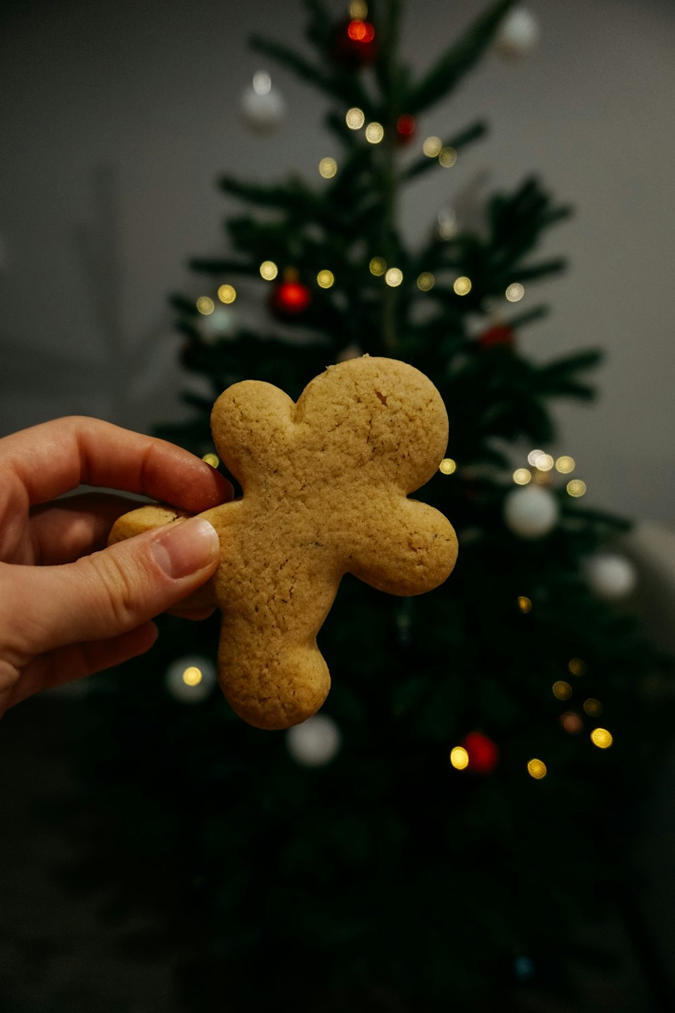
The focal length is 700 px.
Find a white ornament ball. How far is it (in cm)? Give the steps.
Location: (262, 105)
Endpoints: (260, 71), (266, 133)
Apparent size = √((266 - 260)² + (133 - 71)²) = 62 px
Actual size ≈ 7.0 cm
Depth = focal length · actual size / apparent size = 700 · 7.0 / 62 = 79.0 cm
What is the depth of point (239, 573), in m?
0.420
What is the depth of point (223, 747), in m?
0.831
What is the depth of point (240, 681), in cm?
41.7
